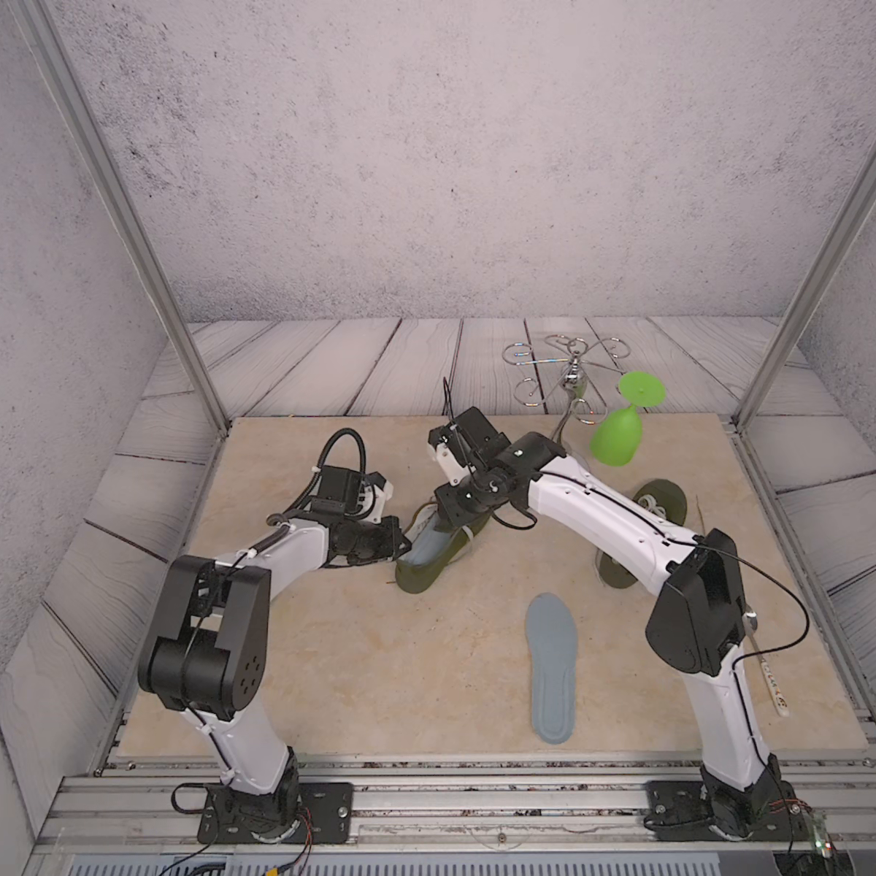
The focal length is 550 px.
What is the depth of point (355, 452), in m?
0.869
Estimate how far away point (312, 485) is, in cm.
79.0
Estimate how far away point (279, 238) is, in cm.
95.6
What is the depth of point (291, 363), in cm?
116.0
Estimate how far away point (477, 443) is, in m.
0.692
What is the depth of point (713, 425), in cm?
123.8
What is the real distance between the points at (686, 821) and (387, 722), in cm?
42.8
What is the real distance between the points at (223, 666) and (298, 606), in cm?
48.5
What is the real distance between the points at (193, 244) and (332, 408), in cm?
43.0
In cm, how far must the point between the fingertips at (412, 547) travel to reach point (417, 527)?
3.8
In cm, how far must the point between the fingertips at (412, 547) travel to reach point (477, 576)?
13.3
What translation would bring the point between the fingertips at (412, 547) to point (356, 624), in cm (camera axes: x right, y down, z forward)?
-9.2, 12.7, -2.1
